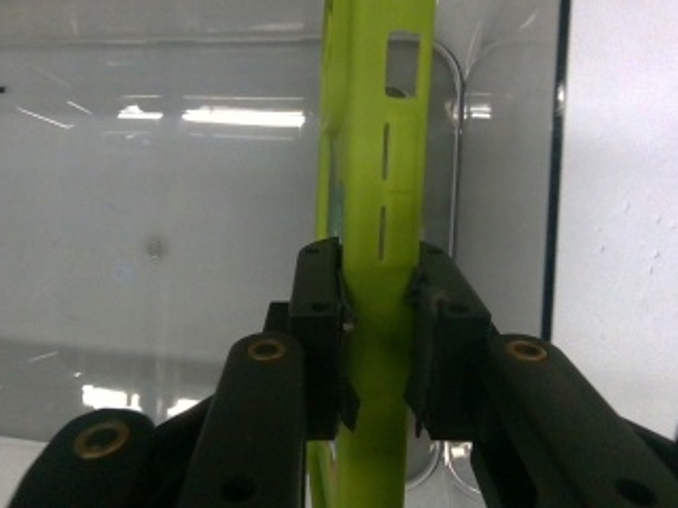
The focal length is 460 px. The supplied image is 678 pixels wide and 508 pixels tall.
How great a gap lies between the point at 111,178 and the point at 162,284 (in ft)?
0.156

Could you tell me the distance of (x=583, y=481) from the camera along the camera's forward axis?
1.87 inches

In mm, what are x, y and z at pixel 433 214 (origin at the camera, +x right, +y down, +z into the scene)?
(34, -14, 169)

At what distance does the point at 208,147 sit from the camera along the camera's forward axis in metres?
0.177

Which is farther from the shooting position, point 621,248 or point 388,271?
point 621,248

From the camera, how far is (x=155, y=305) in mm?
179

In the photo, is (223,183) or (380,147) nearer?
(380,147)

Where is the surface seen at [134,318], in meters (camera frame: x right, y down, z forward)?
(-0.081, 0.026, 0.180)

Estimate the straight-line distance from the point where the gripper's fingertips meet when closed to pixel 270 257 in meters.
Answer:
0.070

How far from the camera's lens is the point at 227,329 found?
0.176 metres

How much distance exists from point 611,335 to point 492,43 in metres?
0.111

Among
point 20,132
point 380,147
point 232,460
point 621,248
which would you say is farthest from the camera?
point 20,132

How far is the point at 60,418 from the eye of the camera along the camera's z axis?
18.4 centimetres

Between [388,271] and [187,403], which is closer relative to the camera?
[388,271]

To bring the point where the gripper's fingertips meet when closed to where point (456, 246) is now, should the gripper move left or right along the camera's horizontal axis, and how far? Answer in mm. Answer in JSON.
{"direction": "right", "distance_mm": 37}

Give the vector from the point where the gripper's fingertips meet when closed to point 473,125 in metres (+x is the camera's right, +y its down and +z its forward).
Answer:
(0.043, -0.053, 0.054)

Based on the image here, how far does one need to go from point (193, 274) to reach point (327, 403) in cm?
11.6

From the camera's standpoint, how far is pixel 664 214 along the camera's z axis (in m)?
0.160

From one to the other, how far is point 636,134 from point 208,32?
0.528 ft

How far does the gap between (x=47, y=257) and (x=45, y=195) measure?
0.083 feet

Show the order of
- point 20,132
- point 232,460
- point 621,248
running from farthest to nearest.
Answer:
point 20,132 > point 621,248 > point 232,460

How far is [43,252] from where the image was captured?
18.5 centimetres

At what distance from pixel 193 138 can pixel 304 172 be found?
1.81 inches

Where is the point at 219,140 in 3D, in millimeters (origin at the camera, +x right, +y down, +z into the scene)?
(-46, -44, 177)

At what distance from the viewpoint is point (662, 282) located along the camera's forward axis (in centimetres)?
16.1

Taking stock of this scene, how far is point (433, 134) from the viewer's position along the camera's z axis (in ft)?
0.555

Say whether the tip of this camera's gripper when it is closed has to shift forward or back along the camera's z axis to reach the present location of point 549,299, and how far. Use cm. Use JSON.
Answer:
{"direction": "forward", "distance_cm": 5.2}
